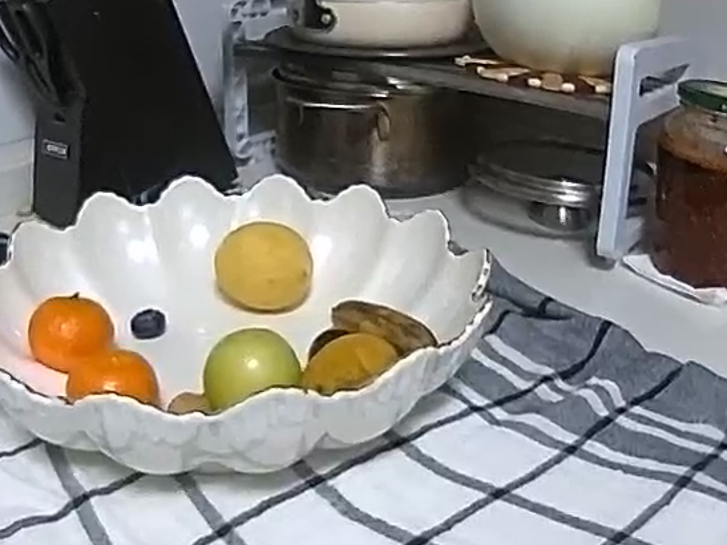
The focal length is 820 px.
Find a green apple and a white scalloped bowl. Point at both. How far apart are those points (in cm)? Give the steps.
Green apple: at (247, 362), depth ≈ 38.7 cm
White scalloped bowl: at (122, 254), depth ≈ 53.0 cm
Difference across the image ≈ 11.1 cm
Depth difference = 53.0 - 38.7 = 14.3 cm
Total distance = √(difference across the image² + depth difference²) = √(11.1² + 14.3²) = 18.1 cm
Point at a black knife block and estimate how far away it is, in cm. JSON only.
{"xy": [137, 121], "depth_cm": 64.8}
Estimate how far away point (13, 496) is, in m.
0.37
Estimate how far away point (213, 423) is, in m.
0.32
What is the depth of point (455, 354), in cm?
36.8
